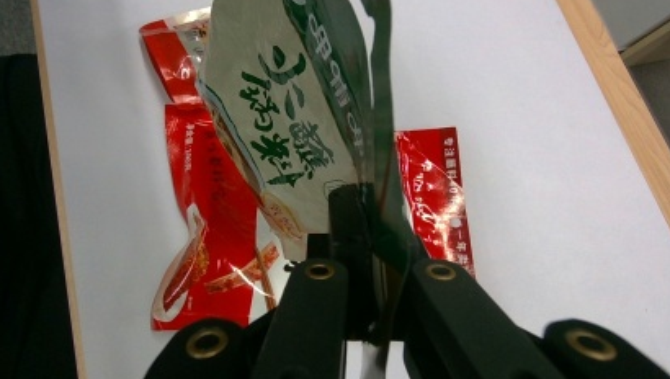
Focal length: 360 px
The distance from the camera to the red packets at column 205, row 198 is 0.226 m.
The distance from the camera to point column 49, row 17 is 0.258 m.
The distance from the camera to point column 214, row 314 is 0.214 m.
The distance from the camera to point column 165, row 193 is 0.243 m.
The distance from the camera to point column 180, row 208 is 0.238 m.
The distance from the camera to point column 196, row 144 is 0.240 m.
